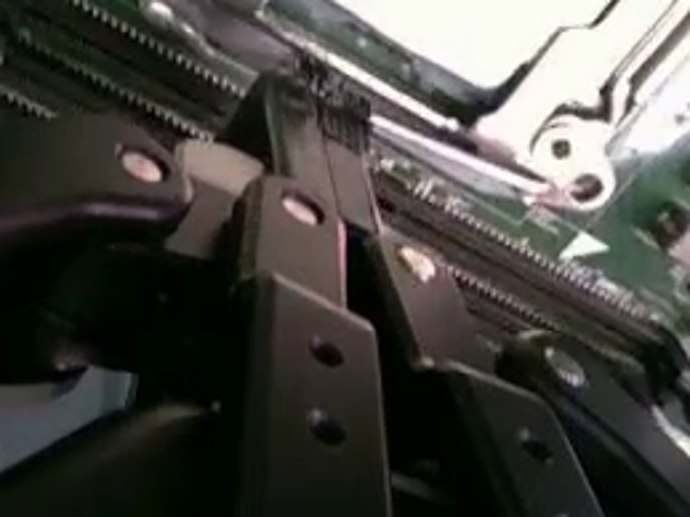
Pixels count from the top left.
Q: Looking at this photo, what's the depth of the point at (294, 126)?
A: 0.142 m.
Q: Looking at this photo, what's the depth of the point at (414, 203)?
A: 0.182 m.
Q: Looking at this photo, what's the depth of the point at (62, 193)?
A: 0.097 m.
